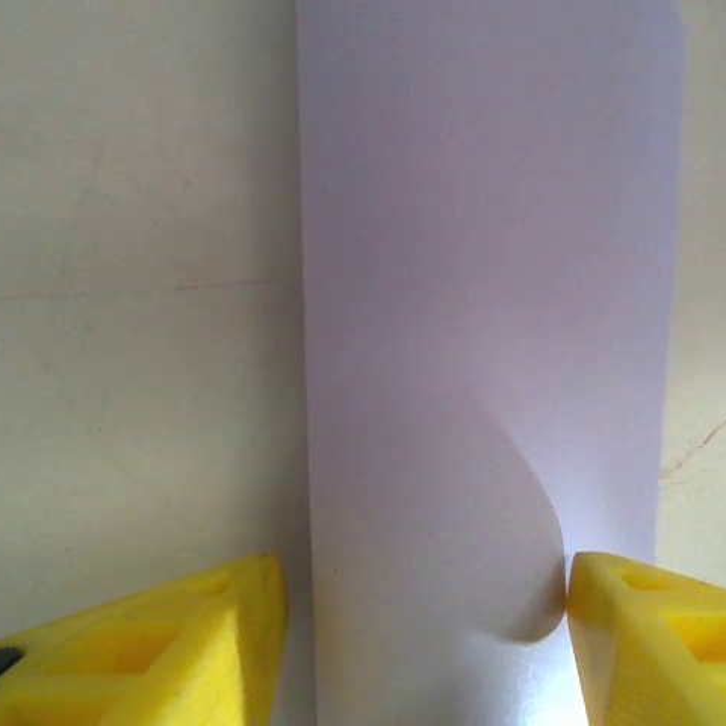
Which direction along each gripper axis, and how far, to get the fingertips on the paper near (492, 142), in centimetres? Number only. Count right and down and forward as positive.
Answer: +1.1, -6.2, +3.9
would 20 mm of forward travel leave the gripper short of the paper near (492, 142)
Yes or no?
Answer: yes
